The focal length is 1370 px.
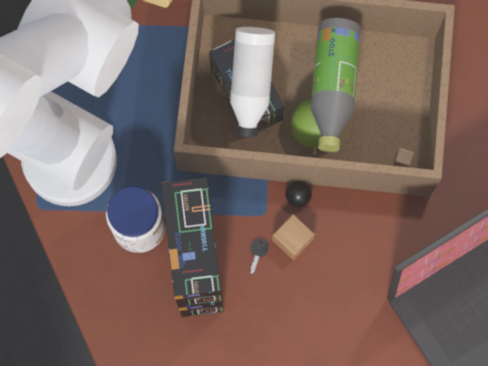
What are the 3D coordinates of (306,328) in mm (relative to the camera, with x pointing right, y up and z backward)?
(92, -213, -2004)

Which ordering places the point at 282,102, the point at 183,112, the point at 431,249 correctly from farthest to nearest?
the point at 282,102 > the point at 183,112 > the point at 431,249

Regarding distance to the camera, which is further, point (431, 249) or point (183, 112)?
point (183, 112)

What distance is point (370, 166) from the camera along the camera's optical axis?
1.934m

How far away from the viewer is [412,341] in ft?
6.563

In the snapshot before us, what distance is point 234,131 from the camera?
81.34 inches

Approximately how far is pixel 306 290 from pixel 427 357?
0.657 feet

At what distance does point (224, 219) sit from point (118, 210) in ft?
0.638

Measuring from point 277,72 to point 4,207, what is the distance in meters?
0.920

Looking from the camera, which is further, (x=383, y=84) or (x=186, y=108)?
(x=383, y=84)

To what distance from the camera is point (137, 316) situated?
6.590ft

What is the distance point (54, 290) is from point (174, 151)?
90.8 cm

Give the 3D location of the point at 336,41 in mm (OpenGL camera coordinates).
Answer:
(133, 203, -1961)

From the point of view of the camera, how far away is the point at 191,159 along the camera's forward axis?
1.978 metres

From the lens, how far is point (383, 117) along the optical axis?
2.071 meters

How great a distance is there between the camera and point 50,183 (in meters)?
2.016

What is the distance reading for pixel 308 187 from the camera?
2.017 m
